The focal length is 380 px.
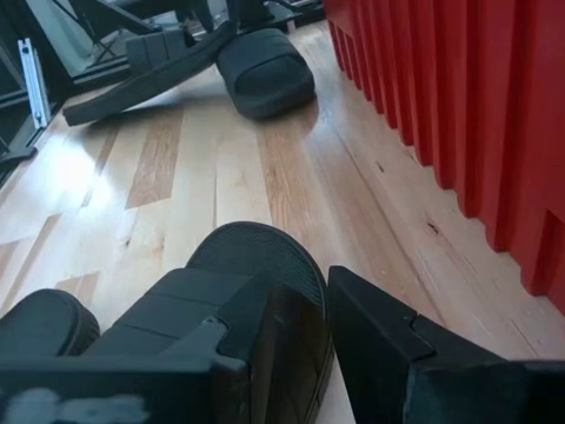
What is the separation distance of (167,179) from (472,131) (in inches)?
10.83

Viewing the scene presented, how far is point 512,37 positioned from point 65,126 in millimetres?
589

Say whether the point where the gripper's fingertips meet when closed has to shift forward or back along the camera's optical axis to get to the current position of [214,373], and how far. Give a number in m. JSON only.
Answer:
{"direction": "back", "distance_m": 0.074}

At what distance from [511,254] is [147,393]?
23.1 centimetres

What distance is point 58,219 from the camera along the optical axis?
36.7 cm

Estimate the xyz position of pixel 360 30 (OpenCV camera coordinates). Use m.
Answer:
(0.069, -0.161, 0.341)

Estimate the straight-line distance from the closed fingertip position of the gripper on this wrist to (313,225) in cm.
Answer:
17.3

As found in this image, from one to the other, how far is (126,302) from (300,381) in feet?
0.508

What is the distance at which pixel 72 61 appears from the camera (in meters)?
0.665

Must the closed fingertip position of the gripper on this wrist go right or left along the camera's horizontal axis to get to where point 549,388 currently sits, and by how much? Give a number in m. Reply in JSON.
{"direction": "right", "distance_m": 0.019}

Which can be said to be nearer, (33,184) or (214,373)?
(214,373)

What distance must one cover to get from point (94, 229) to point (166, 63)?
0.238 metres

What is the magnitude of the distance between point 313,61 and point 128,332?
44.5 cm

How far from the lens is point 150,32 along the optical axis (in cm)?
62.6

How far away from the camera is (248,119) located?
1.421 ft

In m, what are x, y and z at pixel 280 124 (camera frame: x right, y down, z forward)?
(-0.003, -0.093, 0.408)

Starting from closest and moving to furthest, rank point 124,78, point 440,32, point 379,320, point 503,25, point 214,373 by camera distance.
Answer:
point 214,373 → point 379,320 → point 503,25 → point 440,32 → point 124,78

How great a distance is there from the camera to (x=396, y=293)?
223 millimetres

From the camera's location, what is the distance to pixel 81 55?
2.276 ft

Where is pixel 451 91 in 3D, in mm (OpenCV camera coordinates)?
(94, -67, 216)

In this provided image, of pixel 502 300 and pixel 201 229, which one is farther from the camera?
pixel 201 229

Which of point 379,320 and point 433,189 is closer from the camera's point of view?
point 379,320

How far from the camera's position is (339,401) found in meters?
0.186

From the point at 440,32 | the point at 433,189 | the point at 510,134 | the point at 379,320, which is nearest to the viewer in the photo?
the point at 379,320

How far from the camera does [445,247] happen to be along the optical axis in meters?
0.239

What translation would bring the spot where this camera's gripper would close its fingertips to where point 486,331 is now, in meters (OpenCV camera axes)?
(0.097, 0.041, 0.086)

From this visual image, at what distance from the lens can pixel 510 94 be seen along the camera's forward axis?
159 mm
